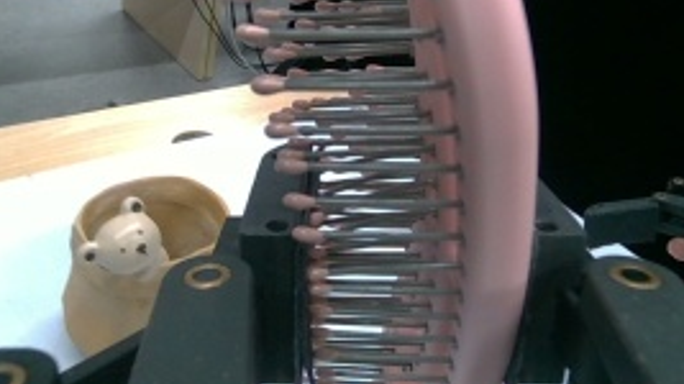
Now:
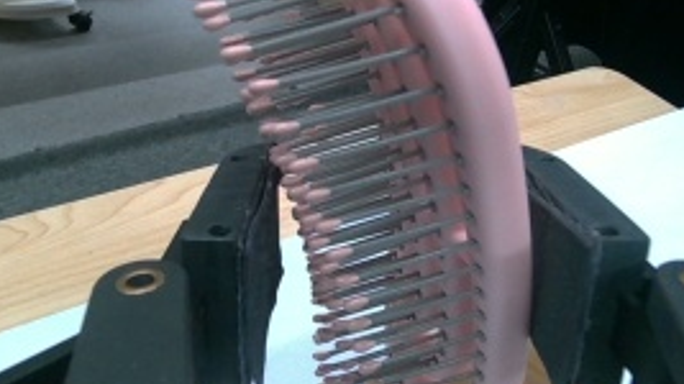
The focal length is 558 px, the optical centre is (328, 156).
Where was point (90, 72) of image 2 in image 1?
out of view
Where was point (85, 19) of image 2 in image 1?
out of view
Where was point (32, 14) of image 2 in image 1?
out of view
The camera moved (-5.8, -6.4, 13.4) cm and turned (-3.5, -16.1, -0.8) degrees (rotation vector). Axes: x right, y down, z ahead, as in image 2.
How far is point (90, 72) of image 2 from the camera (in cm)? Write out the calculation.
Match in image 1: out of view, so can't triangulate
Depth ~ 154.1 cm
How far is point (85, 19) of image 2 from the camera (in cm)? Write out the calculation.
Match in image 1: out of view, so can't triangulate
Depth ~ 167.4 cm
